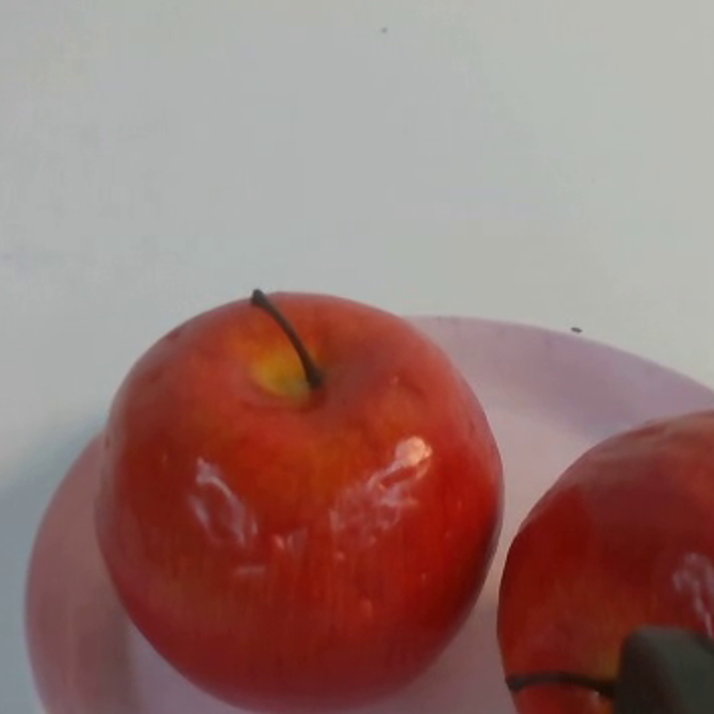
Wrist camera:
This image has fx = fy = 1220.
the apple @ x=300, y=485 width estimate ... 76 mm
